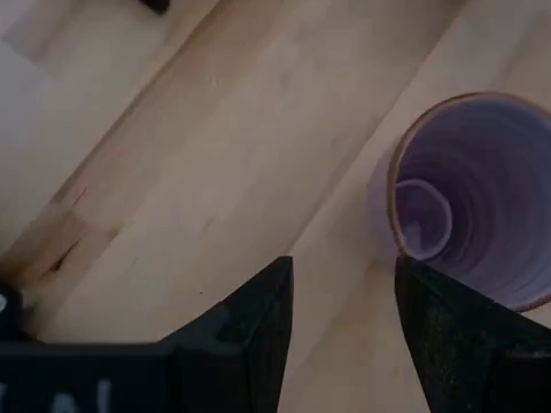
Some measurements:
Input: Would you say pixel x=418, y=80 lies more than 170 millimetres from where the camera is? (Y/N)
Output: Y.
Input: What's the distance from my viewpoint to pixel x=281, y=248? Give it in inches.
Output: 9.7
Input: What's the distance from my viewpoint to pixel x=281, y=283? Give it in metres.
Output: 0.085
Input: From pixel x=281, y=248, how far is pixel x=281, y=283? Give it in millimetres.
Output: 161
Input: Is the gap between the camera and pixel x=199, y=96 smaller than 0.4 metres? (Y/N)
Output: Y.
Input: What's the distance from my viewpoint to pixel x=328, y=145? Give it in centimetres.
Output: 25.3
